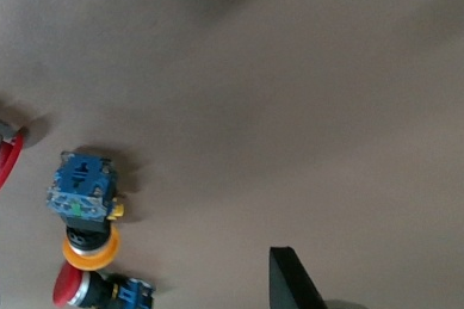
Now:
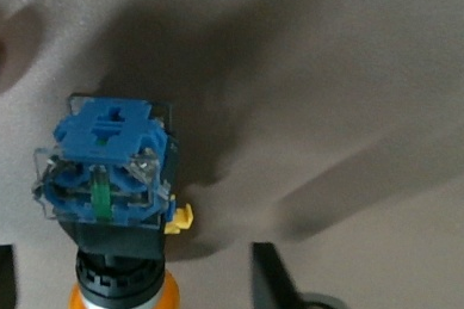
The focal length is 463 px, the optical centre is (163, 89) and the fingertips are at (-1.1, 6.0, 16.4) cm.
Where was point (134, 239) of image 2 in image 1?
[91, 224]
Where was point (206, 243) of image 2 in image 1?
[136, 216]
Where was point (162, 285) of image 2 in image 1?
[109, 239]
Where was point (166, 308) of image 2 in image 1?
[111, 248]
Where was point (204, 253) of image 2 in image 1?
[135, 220]
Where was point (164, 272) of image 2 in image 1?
[110, 234]
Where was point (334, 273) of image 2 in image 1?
[202, 232]
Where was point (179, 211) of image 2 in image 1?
[117, 207]
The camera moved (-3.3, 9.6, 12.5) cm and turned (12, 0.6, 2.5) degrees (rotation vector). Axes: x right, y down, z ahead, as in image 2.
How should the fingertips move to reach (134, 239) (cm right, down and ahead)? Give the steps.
In image 1: (91, 224)
Lens distortion: small
Without the rotation = (91, 224) rotated by (-12, -0.6, -2.5) degrees = (88, 342)
Shift in y = 342 − 239 = 103 px
Pixels from centre = 342 − 89 = 253 px
Depth = (focal length × move down − pixels from centre × move ahead) / shift = (463 × 9.6 − 253 × 12.5) / 103 = (4444.8 − 3162.5) / 103 = 1282.3 / 103 = 12.4 cm
Right of the camera = (x − centre x) × depth / focal length = (134 − 163) × 12.4 / 463 = -0.8 cm
Down from the camera = (y − centre y) × depth / focal length = (239 − 89) × 12.4 / 463 = 4.0 cm
Offset = (right, down, depth) − fingertips = (-0.8, 4.0, 12.4) − (-1.1, 6.0, 16.4) = (0.3, -2.0, -4.0) cm
Between the fingers? no
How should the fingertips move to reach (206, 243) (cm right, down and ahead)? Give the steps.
In image 1: (136, 216)
Lens distortion: small
Without the rotation = (136, 216) rotated by (-12, -0.6, -2.5) degrees = (137, 330)
Shift in y = 330 − 243 = 87 px
Pixels from centre = 330 − 89 = 241 px
Depth = (focal length × move down − pixels from centre × move ahead) / shift = (463 × 9.6 − 241 × 12.5) / 87 = (4444.8 − 3012.5) / 87 = 1432.3 / 87 = 16.5 cm
Right of the camera = (x − centre x) × depth / focal length = (206 − 163) × 16.5 / 463 = 1.5 cm
Down from the camera = (y − centre y) × depth / focal length = (243 − 89) × 16.5 / 463 = 5.5 cm
Offset = (right, down, depth) − fingertips = (1.5, 5.5, 16.5) − (-1.1, 6.0, 16.4) = (2.6, -0.5, 0.1) cm
Between the fingers? maybe
